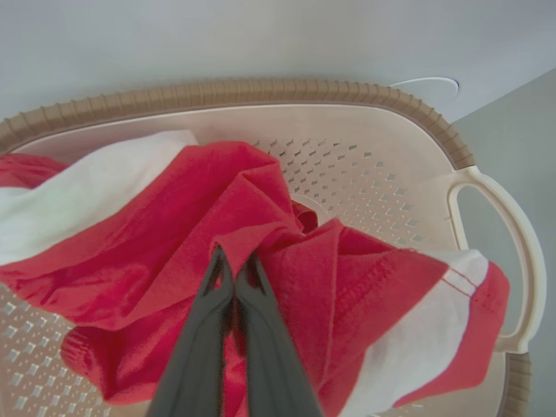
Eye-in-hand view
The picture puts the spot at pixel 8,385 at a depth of 0.15 meters.
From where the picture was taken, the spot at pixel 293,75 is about 0.16 meters away.
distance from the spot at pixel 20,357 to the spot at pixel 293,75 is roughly 0.24 meters
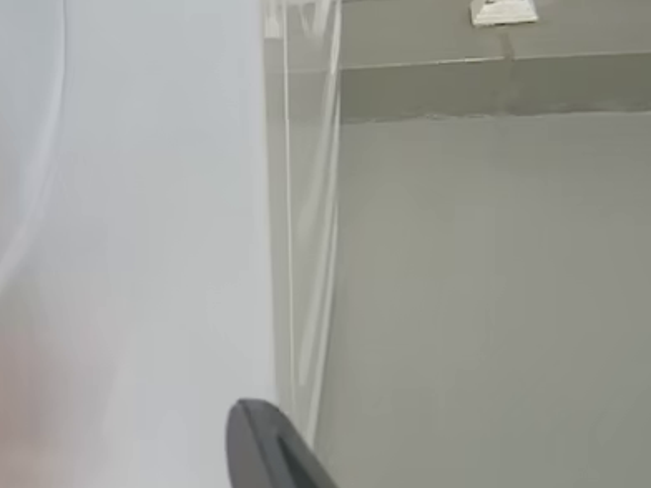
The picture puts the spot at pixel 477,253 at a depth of 0.86 meters.
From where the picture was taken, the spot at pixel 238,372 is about 0.36 meters away.
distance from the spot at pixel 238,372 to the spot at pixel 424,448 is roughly 0.34 meters
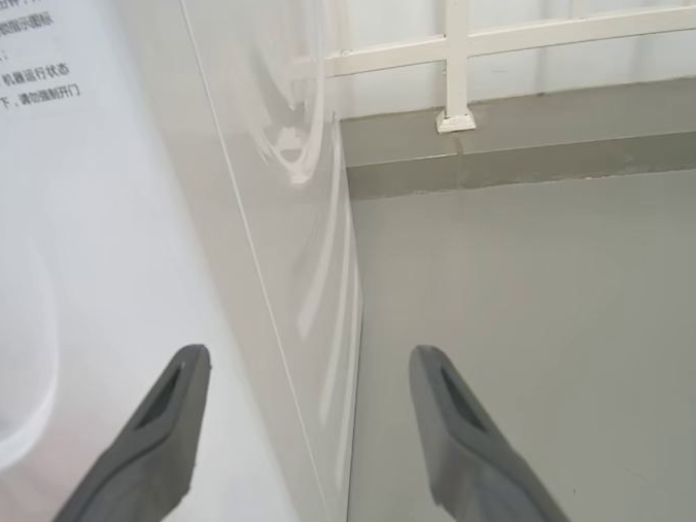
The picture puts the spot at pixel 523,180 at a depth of 0.95 meters.
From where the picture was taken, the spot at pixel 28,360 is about 0.25 meters away.
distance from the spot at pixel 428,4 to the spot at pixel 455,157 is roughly 0.27 meters
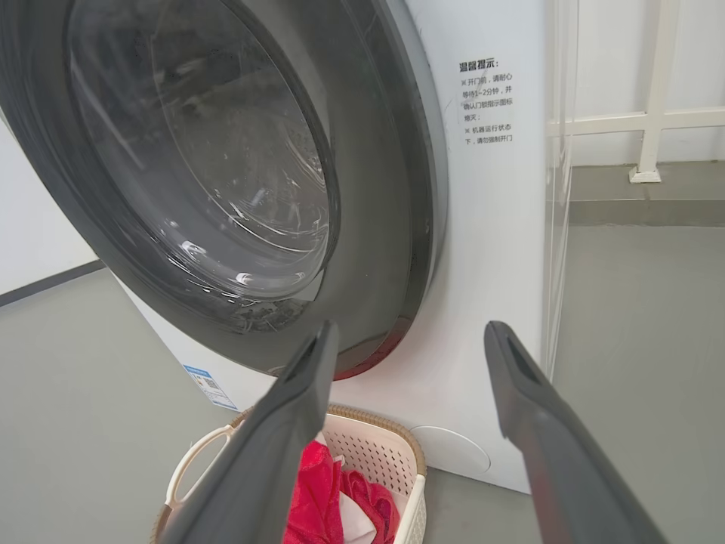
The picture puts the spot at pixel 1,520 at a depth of 0.65 meters.
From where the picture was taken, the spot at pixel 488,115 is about 0.21 meters away.
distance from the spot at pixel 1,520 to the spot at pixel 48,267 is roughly 0.82 meters
